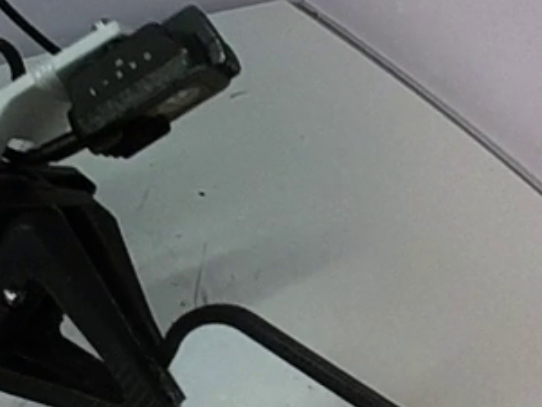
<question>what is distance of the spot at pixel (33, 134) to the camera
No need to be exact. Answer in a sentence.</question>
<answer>The distance between the lens and the spot at pixel (33, 134) is 20 centimetres.</answer>
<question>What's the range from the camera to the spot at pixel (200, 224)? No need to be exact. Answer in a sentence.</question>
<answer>Relative to the camera, the spot at pixel (200, 224) sits at a depth of 48 centimetres.</answer>
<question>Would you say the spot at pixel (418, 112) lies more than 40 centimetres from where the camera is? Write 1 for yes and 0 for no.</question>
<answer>1</answer>
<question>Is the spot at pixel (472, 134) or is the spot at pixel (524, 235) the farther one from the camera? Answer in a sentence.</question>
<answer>Depth comparison of the spot at pixel (472, 134) and the spot at pixel (524, 235): the farther is the spot at pixel (472, 134).</answer>
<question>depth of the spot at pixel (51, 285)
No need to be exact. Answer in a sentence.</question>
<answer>The estimated depth of the spot at pixel (51, 285) from the camera is 18 centimetres.</answer>
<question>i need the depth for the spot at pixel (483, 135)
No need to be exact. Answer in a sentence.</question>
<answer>The camera is separated from the spot at pixel (483, 135) by 67 centimetres.</answer>
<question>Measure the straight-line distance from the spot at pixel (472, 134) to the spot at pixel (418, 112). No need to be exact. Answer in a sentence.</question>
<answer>In the real scene, the spot at pixel (472, 134) and the spot at pixel (418, 112) are separated by 8 centimetres, point to point.</answer>
